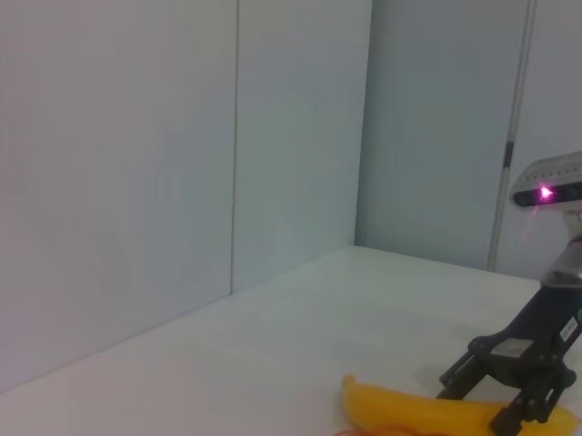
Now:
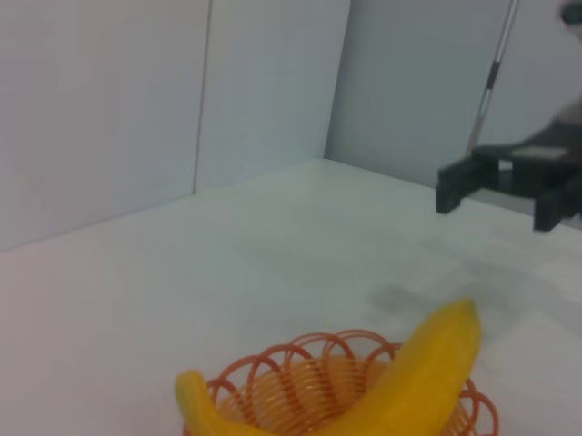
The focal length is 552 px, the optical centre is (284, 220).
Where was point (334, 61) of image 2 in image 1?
[354, 155]
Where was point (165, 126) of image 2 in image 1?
[200, 235]
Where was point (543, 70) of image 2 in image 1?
[556, 145]
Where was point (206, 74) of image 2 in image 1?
[236, 184]
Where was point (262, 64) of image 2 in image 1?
[286, 167]
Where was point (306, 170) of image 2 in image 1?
[337, 259]
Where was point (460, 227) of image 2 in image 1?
[495, 306]
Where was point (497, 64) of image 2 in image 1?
[511, 143]
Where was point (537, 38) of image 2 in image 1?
[546, 117]
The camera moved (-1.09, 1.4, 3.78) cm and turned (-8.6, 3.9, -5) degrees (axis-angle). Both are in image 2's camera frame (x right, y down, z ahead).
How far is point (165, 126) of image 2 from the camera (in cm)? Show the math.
In image 1: (200, 235)
Lens distortion: small
With the camera's turn undone = (200, 235) rotated by (8.6, -3.9, 5) degrees = (163, 142)
Parallax in y = 142 − 126 = 16 px
Pixels from centre = 142 − 220 = -78 px
Depth = (focal length × move down − pixels from centre × move ahead) / parallax = (552 × 1.4 − (-78) × 3.78) / 16 = (772.8 − (-294.84)) / 16 = 1067.64 / 16 = 66.7 cm
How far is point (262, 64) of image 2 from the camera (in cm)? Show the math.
In image 1: (286, 167)
Lens distortion: small
With the camera's turn undone = (286, 167) rotated by (8.6, -3.9, 5) degrees = (256, 80)
Parallax in y = 80 − 64 = 16 px
Pixels from centre = 80 − 220 = -140 px
Depth = (focal length × move down − pixels from centre × move ahead) / parallax = (552 × 1.4 − (-140) × 3.78) / 16 = (772.8 − (-529.2)) / 16 = 1302 / 16 = 81.4 cm
